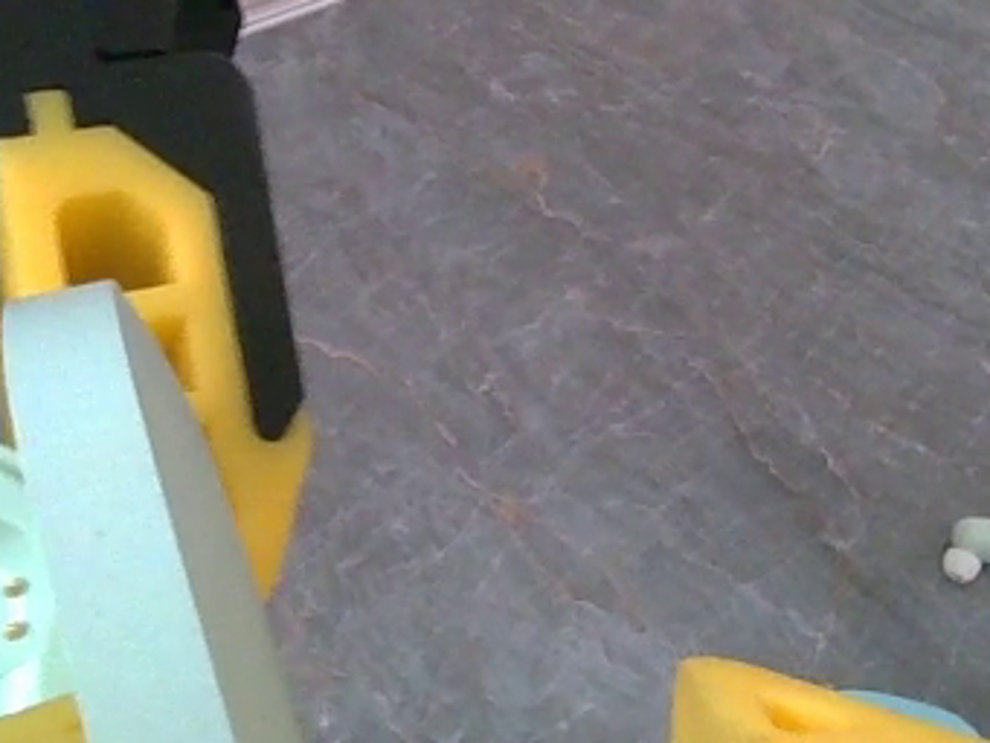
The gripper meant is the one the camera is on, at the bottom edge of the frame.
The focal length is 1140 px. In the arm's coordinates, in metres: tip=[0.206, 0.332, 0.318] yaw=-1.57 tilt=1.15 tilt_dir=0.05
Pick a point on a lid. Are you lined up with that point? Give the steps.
Lid: at (140, 590)
Where the gripper would land if lowered vertically: below the picture
Offset right in the picture: about -0.015 m
Offset up in the picture: about -0.003 m
Picture right, in the arm's axes = (cos(yaw), sin(yaw)) = (cos(-1.57), sin(-1.57)) = (0.001, -1.000)
Picture up, in the arm's axes = (-sin(yaw), cos(yaw)) = (1.000, 0.001)
Move = offset right * picture right + offset up * picture up = -0.015 * (0.001, -1.000) + (-0.003) * (1.000, 0.001) = (-0.003, 0.015) m
Target = tip + move = (0.206, 0.332) + (-0.003, 0.015) = (0.203, 0.347) m
Distance to move = sqrt((-0.003)^2 + 0.015^2) = 0.015 m
Lined up (within 0.02 m)? 0.015 < 0.02, so yes
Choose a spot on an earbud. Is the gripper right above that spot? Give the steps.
Earbud: at (974, 547)
Where the gripper would land if lowered vertically: below the picture
Offset right in the picture: about 0.150 m
Offset up in the picture: about 0.149 m
Picture right, in the arm's axes = (cos(yaw), sin(yaw)) = (cos(-1.57), sin(-1.57)) = (0.001, -1.000)
Picture up, in the arm's axes = (-sin(yaw), cos(yaw)) = (1.000, 0.001)
Move = offset right * picture right + offset up * picture up = 0.150 * (0.001, -1.000) + 0.149 * (1.000, 0.001) = (0.149, -0.150) m
Target = tip + move = (0.206, 0.332) + (0.149, -0.150) = (0.355, 0.182) m
Distance to move = sqrt(0.149^2 + (-0.150)^2) = 0.211 m
Lined up (within 0.02 m)? 0.211 >= 0.02, so no
